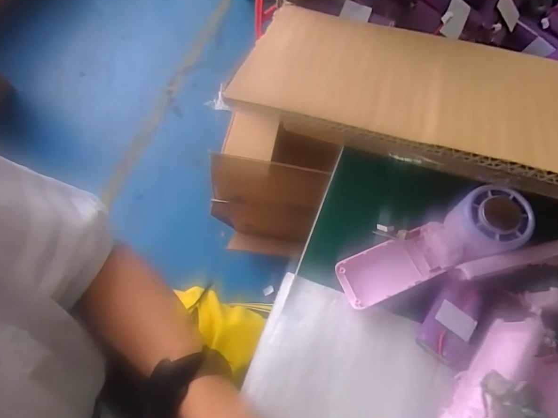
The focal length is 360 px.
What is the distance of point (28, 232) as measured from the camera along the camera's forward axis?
27.3 centimetres

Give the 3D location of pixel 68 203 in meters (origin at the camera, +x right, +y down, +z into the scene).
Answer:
(-0.187, -0.005, 0.321)

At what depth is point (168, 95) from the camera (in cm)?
128.0

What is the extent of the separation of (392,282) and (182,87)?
1166 mm

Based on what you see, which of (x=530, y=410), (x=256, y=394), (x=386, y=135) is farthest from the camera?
(x=256, y=394)

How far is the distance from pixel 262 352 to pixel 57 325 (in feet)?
0.546

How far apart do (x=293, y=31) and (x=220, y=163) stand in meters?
0.457

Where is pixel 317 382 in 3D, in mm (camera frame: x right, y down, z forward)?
(32, 142, 294)

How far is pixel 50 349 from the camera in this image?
0.277m

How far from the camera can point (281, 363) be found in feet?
0.989

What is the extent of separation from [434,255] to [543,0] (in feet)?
0.837

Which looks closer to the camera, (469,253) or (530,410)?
(530,410)

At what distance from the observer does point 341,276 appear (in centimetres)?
31.1

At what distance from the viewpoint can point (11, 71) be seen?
1.408 meters

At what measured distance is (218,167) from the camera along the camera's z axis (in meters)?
0.661

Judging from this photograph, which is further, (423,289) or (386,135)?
(423,289)

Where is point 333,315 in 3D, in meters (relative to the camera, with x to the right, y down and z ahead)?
(0.047, 0.092, 0.310)

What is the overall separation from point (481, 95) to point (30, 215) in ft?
1.034

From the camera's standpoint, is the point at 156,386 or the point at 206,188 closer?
the point at 156,386

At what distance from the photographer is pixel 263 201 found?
721 millimetres

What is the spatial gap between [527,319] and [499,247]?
5.8 centimetres

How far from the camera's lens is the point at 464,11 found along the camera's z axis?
0.283 metres

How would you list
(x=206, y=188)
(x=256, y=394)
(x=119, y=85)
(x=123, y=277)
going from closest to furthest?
(x=256, y=394)
(x=123, y=277)
(x=206, y=188)
(x=119, y=85)
